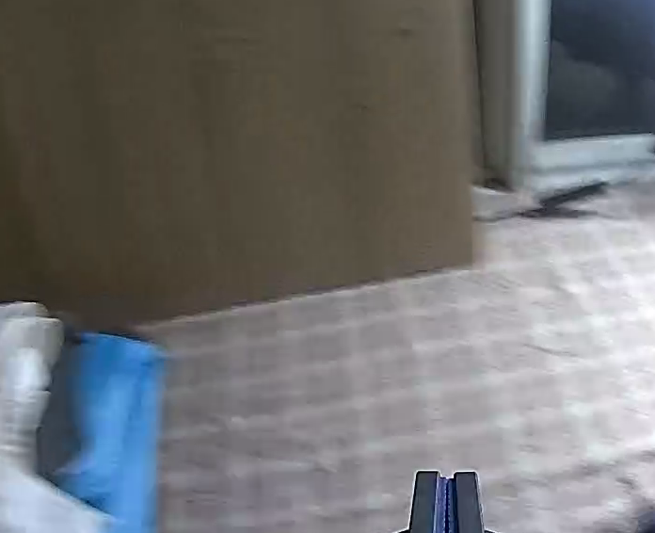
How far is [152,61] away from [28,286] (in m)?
0.21

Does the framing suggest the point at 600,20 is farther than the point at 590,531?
Yes

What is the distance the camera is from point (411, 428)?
38.6 centimetres

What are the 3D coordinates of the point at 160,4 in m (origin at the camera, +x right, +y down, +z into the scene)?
(-0.124, -0.183, 0.368)

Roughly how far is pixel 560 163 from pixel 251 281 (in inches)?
13.84

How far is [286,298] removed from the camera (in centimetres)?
49.8

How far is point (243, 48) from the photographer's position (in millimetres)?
390

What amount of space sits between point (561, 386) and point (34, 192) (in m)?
0.43

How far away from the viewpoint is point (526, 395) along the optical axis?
0.39 m

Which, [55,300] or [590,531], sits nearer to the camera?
[590,531]

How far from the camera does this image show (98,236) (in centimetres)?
44.3

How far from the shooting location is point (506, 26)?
0.46 meters

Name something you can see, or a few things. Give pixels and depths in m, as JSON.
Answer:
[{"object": "tan wooden panel", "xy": [157, 56], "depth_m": 0.386}, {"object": "pale checked spread", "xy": [552, 358], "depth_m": 0.411}, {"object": "folded blue cloth", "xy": [119, 452], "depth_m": 0.305}]

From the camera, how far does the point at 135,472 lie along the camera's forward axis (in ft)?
1.00

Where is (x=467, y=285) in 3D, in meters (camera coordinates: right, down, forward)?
(0.118, 0.016, 0.480)

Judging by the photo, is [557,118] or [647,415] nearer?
[647,415]

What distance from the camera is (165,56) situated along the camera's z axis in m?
0.39

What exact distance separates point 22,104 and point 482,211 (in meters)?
0.43
